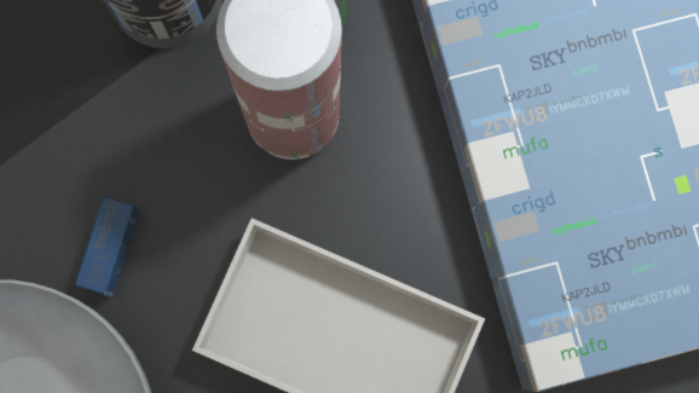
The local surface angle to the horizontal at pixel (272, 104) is 90 degrees.
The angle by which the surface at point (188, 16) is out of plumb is 0 degrees.
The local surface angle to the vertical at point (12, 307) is 44 degrees.
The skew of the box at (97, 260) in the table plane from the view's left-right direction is 74 degrees.
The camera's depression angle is 79 degrees.
